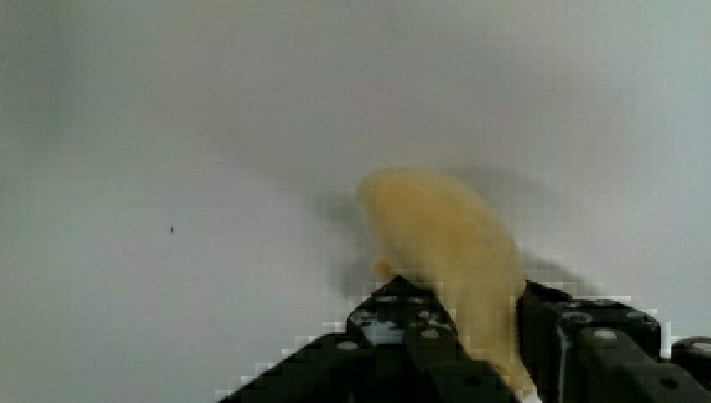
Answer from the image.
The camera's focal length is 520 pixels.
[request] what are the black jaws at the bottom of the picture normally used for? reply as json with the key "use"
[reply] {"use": "gripping and picking up objects"}
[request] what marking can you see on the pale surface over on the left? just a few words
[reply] a tiny dark speck
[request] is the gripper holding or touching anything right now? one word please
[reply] yes
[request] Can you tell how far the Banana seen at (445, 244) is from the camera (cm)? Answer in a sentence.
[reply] The Banana seen at (445, 244) appears at a camera distance of 15.4 cm.
